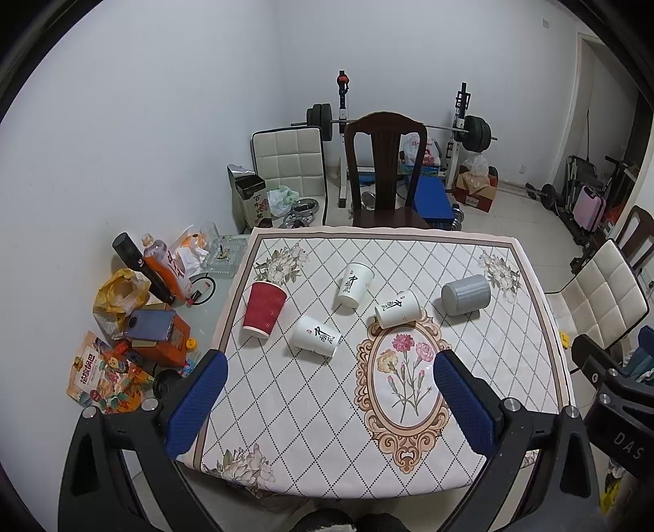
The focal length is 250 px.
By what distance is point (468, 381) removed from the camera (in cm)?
8.5

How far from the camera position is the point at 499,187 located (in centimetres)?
218.3

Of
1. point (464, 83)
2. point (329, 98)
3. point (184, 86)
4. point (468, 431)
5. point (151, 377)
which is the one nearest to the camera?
point (468, 431)

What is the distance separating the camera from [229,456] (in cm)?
37.5

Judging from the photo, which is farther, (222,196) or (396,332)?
(222,196)

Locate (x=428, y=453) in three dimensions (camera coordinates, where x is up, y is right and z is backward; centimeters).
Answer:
(-33.0, 18.9, -36.0)

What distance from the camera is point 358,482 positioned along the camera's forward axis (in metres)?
0.339

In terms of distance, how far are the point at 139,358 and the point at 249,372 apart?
308mm

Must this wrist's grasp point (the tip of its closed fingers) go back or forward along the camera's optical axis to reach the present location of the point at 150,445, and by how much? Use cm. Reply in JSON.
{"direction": "back", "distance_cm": 8.2}

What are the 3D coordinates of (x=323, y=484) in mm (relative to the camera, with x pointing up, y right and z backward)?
(-375, -8, -341)

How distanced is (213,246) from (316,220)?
2.153ft

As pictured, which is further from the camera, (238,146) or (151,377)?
(238,146)

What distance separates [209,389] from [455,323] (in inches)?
22.19

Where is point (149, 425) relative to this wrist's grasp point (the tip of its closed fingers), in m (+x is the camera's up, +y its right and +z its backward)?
(-0.014, -0.059, 0.074)

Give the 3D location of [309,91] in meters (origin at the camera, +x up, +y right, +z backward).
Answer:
(1.577, -0.162, -1.702)

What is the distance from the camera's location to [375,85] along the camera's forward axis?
1.627 metres

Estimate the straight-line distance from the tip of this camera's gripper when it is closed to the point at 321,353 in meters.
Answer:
0.376

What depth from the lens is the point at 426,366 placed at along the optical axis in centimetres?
47.5

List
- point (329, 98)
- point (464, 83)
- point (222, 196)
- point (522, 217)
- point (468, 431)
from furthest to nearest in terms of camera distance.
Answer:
1. point (522, 217)
2. point (329, 98)
3. point (464, 83)
4. point (222, 196)
5. point (468, 431)

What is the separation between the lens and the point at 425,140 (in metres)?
1.055

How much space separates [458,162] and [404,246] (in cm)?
181.7

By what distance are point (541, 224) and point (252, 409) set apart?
2824mm

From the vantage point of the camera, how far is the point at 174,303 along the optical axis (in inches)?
24.62

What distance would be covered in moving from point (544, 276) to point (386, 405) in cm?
189.1

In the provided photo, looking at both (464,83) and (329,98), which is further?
(329,98)

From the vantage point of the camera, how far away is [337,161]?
2297 mm

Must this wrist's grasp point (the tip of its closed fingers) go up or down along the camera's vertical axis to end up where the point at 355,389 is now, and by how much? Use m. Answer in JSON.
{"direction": "down", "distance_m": 0.187}
